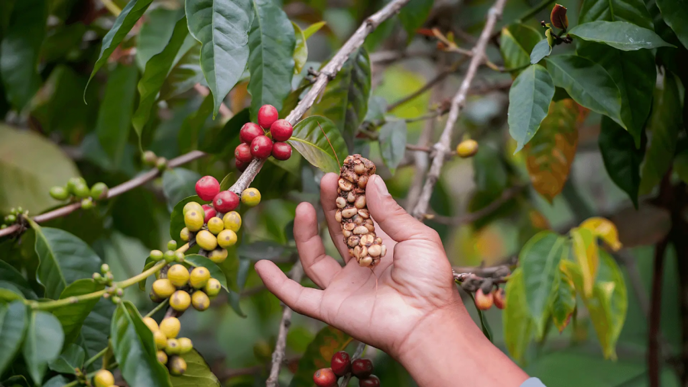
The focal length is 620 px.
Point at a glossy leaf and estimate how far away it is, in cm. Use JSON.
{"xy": [529, 103], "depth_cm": 42.2}
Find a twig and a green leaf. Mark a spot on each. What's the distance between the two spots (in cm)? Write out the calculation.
Twig: pixel (283, 333), depth ≈ 50.4 cm
Green leaf: pixel (158, 75), depth ≈ 48.1 cm
Offset across the image ≈ 22.6 cm
Depth offset = 50.4 - 48.1 = 2.3 cm
Distance = sqrt(offset across the image^2 + depth offset^2) = sqrt(22.6^2 + 2.3^2) = 22.7 cm
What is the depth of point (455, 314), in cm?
43.2
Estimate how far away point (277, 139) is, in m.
0.426
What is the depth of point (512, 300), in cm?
54.0
